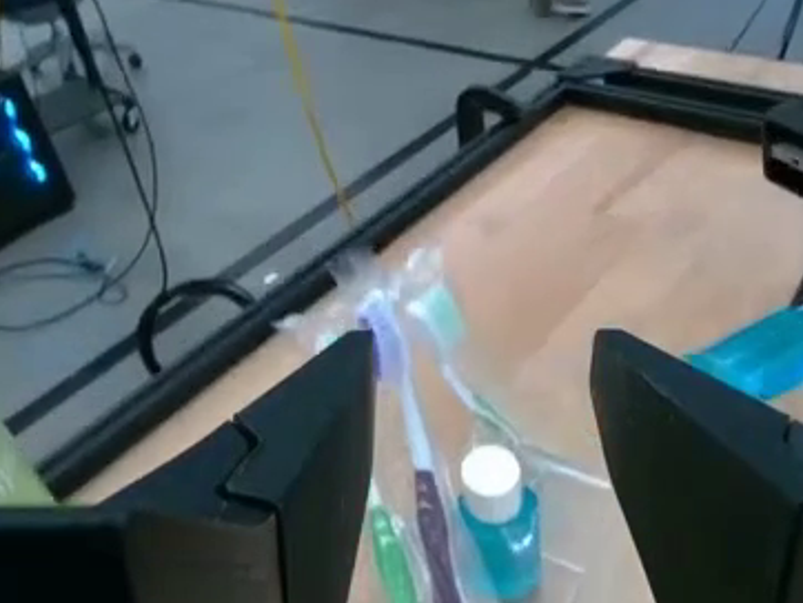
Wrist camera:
Does a rightward nudge carry the small blue bottle at 770,358 toward the centre or away from the centre of the image? Format: JSON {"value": "away from the centre"}
Suppose the arm on whichever side of the frame is closer handles the small blue bottle at 770,358. Is that the right-side arm? Format: JSON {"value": "yes"}
